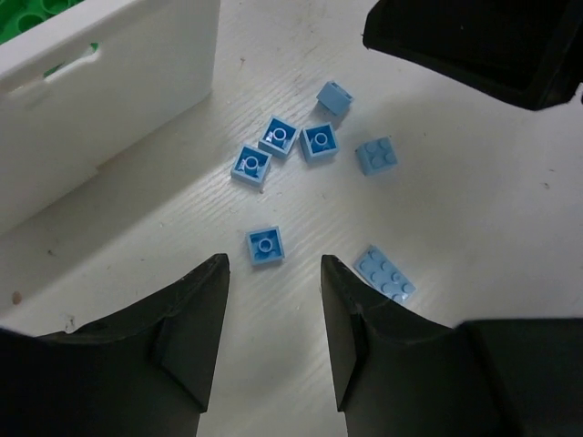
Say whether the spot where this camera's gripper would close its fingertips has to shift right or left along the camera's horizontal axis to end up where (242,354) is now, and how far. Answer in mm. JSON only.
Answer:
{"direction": "left", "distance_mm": 19}

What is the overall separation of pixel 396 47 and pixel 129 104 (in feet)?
0.34

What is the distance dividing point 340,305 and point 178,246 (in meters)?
0.10

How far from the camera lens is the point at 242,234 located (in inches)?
7.07

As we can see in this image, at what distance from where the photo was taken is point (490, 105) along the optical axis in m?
0.21

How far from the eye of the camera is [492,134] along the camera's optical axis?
209 millimetres

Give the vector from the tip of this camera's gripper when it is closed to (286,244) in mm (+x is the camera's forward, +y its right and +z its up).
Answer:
(33, 2, 6)

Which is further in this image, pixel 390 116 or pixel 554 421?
pixel 390 116

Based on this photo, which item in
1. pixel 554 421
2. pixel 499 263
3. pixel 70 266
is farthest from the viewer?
pixel 499 263

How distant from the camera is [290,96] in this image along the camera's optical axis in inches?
7.61

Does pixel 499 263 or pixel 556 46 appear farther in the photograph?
pixel 499 263

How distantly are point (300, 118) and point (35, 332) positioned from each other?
0.16 meters

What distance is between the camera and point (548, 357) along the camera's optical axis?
32mm

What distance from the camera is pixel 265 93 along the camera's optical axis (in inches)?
7.53

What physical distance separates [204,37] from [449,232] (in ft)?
0.51

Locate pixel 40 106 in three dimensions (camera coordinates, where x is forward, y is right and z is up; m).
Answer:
(0.106, -0.076, 0.035)

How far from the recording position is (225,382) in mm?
169

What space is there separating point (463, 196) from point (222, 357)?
15.6 cm

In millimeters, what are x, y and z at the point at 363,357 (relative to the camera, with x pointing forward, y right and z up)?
(73, 14, -27)

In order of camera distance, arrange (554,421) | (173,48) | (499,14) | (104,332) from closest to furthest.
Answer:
(554,421)
(104,332)
(499,14)
(173,48)

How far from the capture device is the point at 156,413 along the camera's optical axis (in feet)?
0.24

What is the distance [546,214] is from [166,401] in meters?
0.22

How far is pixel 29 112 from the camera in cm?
10.5

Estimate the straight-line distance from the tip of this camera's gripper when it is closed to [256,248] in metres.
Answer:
0.03

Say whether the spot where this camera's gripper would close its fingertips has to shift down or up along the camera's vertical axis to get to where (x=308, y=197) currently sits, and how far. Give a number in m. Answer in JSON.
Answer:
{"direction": "up", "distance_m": 0.030}

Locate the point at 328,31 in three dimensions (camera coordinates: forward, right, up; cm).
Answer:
(20.2, 2.0, 11.0)

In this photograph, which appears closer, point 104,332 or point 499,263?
point 104,332
